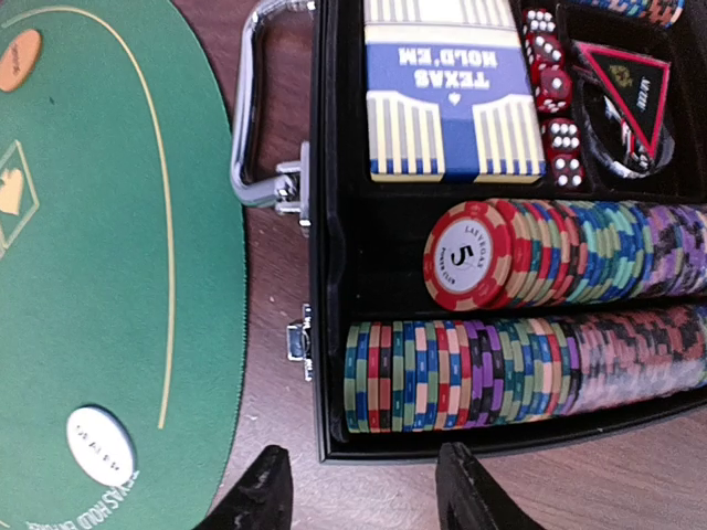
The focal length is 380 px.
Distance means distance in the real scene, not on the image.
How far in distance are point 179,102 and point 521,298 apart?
175 millimetres

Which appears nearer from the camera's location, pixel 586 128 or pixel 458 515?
pixel 458 515

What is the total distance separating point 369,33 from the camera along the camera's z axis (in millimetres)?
132

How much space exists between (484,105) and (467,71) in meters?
0.016

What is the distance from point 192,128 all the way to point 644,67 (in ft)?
0.730

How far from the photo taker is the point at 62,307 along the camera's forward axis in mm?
158

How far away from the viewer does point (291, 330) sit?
5.08 inches

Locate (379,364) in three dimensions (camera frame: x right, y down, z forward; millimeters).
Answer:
(6, 32, 112)

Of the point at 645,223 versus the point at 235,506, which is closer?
the point at 235,506

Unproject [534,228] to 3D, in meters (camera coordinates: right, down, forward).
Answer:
(0.058, -0.011, 0.114)

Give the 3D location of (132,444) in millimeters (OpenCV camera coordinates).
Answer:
(-118, 95, 155)

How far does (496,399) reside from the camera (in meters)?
0.109

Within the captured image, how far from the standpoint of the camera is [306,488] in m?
0.155

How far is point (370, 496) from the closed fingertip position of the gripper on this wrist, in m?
0.083

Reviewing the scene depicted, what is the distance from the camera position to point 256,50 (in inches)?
6.10

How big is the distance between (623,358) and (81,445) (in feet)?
0.877

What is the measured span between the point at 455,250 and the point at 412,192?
26mm

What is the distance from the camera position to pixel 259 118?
15.8 centimetres

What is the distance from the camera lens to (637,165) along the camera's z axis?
132 millimetres

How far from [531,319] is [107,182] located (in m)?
0.202

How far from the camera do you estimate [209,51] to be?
0.162 meters

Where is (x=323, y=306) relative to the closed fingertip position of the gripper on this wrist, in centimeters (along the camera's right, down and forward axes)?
(-1.3, -4.0, 2.7)

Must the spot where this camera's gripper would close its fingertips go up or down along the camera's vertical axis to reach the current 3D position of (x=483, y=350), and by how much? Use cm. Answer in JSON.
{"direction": "up", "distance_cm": 2.6}

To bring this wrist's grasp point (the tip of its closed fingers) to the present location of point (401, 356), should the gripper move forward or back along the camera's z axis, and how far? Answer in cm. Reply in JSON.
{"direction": "forward", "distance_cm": 2.1}

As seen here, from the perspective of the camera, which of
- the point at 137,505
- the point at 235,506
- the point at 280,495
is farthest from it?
the point at 137,505

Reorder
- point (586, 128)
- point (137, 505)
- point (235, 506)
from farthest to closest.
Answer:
point (137, 505), point (586, 128), point (235, 506)
